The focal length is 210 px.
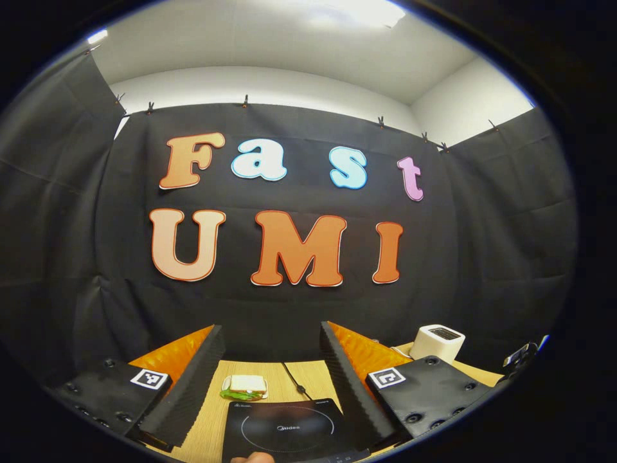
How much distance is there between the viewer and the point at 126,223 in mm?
577

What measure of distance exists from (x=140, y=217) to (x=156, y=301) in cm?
39.8

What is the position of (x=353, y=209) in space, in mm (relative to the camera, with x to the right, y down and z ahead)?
(193, -103, 860)

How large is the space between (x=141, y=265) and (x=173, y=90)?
1785 millimetres

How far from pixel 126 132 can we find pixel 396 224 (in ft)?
4.634

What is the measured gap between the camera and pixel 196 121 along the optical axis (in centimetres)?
76.5

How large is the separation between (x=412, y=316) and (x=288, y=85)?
7.342 ft

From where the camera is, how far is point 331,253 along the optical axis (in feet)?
2.613

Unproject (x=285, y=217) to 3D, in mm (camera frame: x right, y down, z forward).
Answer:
(-87, -62, 766)

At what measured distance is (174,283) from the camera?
0.629 metres

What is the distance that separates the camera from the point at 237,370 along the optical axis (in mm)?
543

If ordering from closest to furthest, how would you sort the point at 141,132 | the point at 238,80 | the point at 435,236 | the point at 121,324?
the point at 121,324 < the point at 141,132 < the point at 435,236 < the point at 238,80

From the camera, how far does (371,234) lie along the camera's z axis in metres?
0.866

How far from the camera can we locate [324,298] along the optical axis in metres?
0.774

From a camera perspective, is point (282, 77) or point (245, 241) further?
point (282, 77)

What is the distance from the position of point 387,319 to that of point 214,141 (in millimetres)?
1228

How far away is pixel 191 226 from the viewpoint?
2.207 feet

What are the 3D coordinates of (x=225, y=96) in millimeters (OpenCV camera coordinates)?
(-629, -1321, 1289)

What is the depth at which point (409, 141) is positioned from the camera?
1.143m

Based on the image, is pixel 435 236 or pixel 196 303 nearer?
pixel 196 303

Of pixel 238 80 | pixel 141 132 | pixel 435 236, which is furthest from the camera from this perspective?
pixel 238 80

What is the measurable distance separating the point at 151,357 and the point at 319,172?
0.895 metres

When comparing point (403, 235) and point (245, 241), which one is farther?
point (403, 235)
